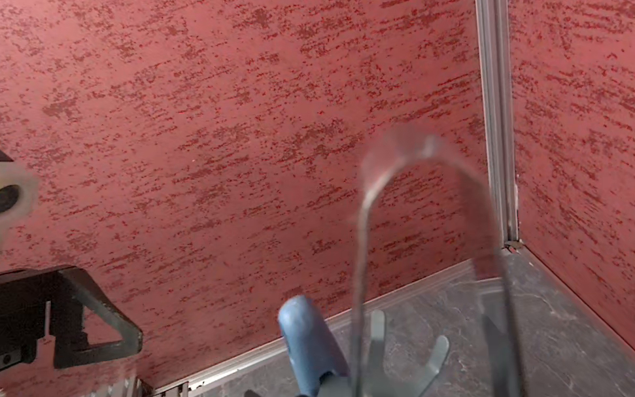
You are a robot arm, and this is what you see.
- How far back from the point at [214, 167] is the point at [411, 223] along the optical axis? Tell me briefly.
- The extra depth of the point at [411, 223] over the point at [214, 167] is 11.5cm.
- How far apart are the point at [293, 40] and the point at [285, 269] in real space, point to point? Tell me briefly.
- distance from the point at [293, 40] to the point at [285, 269] is roughly 36.0cm
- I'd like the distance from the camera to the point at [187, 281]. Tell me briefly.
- From where the picture was taken, the point at [187, 281] is about 74.6cm away.
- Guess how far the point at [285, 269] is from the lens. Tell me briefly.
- The estimated depth of the point at [285, 269] from the camera is 77.8cm.
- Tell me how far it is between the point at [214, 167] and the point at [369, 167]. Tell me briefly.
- Measured in 3D, the distance from the point at [214, 167] to the point at [369, 167] is 24.0cm.
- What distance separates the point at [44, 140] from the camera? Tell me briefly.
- The point at [44, 140] is at a depth of 60.7cm.
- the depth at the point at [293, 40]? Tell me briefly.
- From where the picture was taken, the point at [293, 40] is about 61.5cm away.
